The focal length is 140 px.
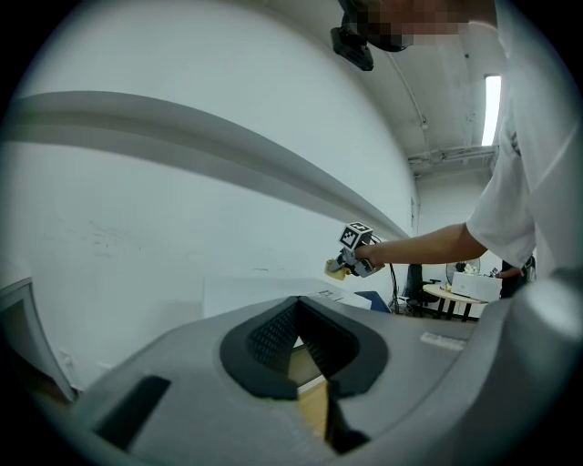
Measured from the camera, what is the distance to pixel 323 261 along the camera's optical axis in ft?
2.80

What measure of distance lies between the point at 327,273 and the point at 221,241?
0.43 meters

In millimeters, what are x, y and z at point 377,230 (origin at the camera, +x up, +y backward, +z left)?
(19, -1357, -919)

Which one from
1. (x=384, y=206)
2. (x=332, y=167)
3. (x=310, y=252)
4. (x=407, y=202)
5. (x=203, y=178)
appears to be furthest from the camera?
(x=407, y=202)

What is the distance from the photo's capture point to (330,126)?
26.32 inches

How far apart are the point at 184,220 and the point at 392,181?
1.84 meters

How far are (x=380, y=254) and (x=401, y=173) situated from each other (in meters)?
2.08

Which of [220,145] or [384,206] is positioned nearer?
[220,145]

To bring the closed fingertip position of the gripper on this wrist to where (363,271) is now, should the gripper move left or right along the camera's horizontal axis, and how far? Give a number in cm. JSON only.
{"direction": "right", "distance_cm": 20.1}

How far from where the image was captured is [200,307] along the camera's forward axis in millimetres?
453

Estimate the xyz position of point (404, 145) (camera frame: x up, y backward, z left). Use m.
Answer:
(1.607, -1.855, -2.034)

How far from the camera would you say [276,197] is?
0.65 m

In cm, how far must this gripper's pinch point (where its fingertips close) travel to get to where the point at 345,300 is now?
32.8

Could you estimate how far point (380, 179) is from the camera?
3.559 ft

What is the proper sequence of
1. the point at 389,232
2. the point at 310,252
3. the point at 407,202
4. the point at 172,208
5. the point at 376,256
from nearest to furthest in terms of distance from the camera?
1. the point at 376,256
2. the point at 172,208
3. the point at 310,252
4. the point at 389,232
5. the point at 407,202

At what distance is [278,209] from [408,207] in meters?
2.31

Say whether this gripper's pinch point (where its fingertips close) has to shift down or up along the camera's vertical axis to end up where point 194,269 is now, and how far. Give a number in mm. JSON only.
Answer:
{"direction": "down", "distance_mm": 90}

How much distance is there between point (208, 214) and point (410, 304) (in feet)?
9.43

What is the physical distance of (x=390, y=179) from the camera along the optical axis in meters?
1.27

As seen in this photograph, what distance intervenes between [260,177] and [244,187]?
0.09 m

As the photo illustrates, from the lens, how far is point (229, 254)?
52.9 cm

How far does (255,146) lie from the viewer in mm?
500

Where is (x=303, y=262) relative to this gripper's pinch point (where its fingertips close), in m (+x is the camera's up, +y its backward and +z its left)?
(-0.116, -0.647, -0.053)

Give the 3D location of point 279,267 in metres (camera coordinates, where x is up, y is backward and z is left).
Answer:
(-0.172, -0.666, 0.068)

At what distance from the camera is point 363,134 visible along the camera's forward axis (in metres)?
0.93

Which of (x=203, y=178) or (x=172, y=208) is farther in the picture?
(x=203, y=178)
